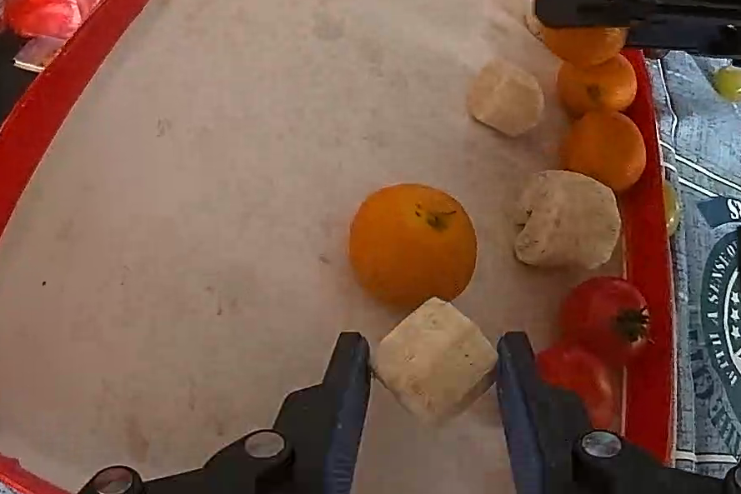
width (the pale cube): 25 mm
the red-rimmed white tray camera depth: 94 mm
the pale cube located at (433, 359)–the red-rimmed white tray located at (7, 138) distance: 118 mm
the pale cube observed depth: 111 mm
